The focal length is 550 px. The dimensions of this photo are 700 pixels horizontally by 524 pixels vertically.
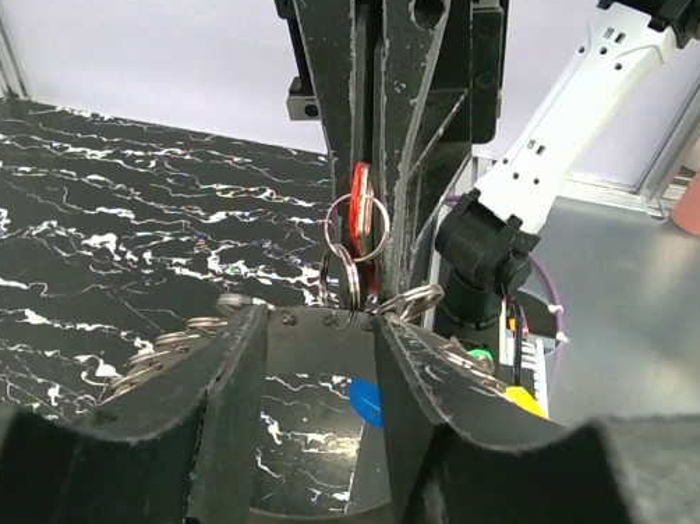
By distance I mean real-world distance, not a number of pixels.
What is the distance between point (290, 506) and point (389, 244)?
0.371 metres

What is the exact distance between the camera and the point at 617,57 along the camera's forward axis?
1.435 feet

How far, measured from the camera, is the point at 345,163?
0.147 m

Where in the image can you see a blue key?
(366, 403)

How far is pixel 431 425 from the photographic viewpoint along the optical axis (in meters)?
0.073

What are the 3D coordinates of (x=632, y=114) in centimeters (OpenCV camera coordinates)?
(38.2, -19.9, 74.1)

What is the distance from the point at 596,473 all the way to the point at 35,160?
84.9cm

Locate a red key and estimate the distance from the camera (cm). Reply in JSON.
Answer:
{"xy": [360, 211], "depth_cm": 14.2}

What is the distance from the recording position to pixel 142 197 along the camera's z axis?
2.299 feet

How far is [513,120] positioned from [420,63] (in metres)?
0.703

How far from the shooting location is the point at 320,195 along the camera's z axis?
737mm

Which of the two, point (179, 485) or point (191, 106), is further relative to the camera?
point (191, 106)

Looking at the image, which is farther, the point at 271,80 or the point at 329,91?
the point at 271,80

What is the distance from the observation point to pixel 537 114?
1.576 ft

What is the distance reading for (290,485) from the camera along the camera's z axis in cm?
45.9

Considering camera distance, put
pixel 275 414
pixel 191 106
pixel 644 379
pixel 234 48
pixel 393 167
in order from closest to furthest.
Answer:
pixel 393 167 → pixel 275 414 → pixel 644 379 → pixel 234 48 → pixel 191 106

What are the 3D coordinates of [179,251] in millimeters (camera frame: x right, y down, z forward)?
(-203, -13, 637)

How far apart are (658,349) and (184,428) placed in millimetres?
642

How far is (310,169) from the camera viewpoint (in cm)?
77.6
